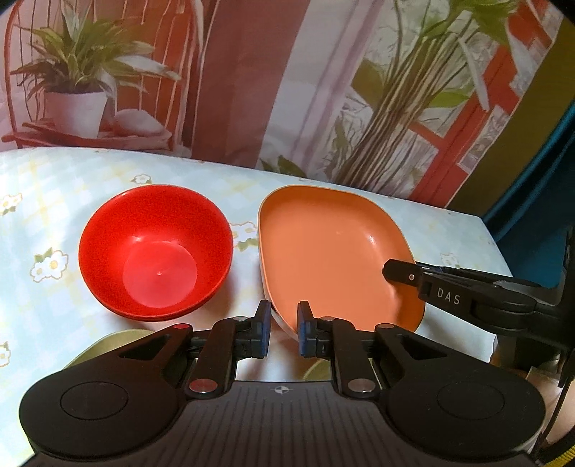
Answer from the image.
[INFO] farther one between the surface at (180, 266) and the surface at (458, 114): The surface at (458, 114).
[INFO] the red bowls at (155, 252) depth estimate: 21cm.
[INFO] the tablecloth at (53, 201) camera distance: 22cm.
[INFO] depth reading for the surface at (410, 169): 40cm.
